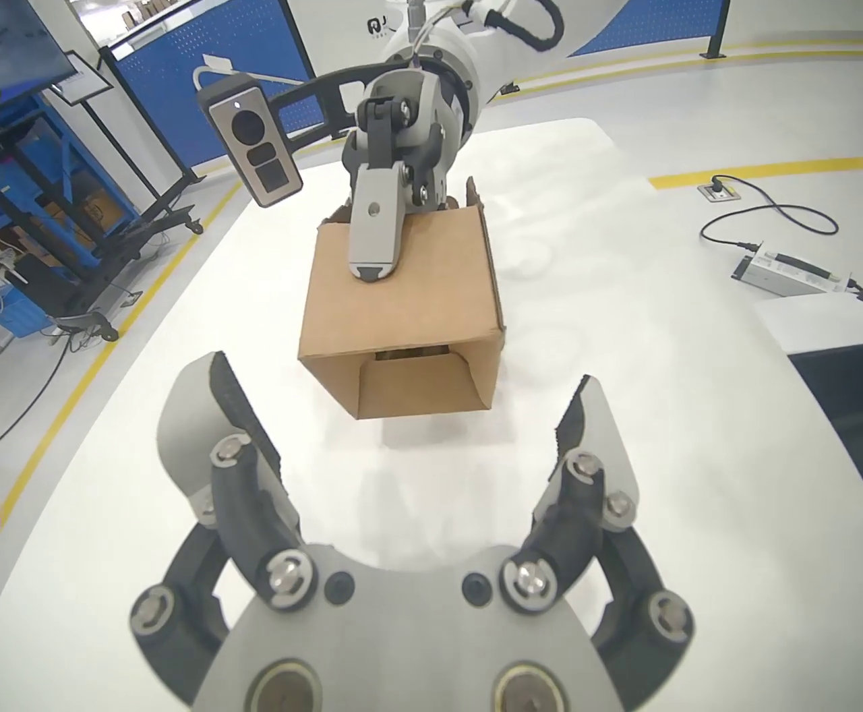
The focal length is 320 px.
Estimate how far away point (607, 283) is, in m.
0.281
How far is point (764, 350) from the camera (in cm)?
21.1
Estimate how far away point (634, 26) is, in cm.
211.3
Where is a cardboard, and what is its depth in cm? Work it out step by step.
Position in the image: (414, 342)
Endpoints: (302, 324), (497, 291)
Apparent size = sqrt((497 - 302)**2 + (324 - 291)**2) = 198 px
Real size ~ 8.0 cm
Depth = focal length * real size / apparent size = 320 * 8.0 / 198 = 12.9 cm
